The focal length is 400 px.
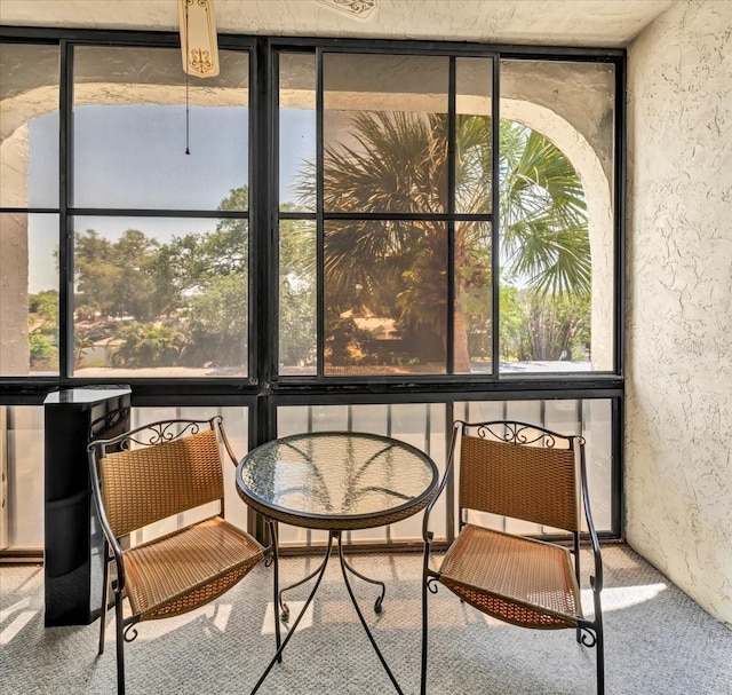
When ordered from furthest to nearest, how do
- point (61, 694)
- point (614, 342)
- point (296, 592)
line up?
point (614, 342) → point (296, 592) → point (61, 694)

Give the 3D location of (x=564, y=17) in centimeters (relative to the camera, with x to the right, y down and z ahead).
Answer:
(99, -165, 202)

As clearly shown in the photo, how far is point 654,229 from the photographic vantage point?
2076 mm

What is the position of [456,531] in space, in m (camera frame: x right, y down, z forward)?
(0.51, 1.03, 2.27)

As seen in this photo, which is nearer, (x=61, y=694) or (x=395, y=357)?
(x=61, y=694)

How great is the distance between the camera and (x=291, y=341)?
7.23 ft

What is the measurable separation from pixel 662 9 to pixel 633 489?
2442 mm

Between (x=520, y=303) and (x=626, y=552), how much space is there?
1.49 metres

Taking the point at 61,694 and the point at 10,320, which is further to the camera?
the point at 10,320

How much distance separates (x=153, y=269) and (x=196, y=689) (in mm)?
1842

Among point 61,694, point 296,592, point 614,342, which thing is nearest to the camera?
point 61,694

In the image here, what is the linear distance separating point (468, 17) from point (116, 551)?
2.73 meters

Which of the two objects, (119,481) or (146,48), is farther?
(146,48)

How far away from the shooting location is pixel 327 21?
6.59 ft

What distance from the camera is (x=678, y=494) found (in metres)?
1.96

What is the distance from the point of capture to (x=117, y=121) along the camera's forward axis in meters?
2.10

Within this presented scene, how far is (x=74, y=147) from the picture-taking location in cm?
208

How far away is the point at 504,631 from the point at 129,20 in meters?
3.35

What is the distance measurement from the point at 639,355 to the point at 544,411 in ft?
1.89

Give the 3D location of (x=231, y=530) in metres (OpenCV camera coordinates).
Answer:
(-0.56, 0.76, 1.69)

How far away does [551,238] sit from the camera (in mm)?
2285

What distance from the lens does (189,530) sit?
5.59ft

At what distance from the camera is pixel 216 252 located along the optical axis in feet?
7.09
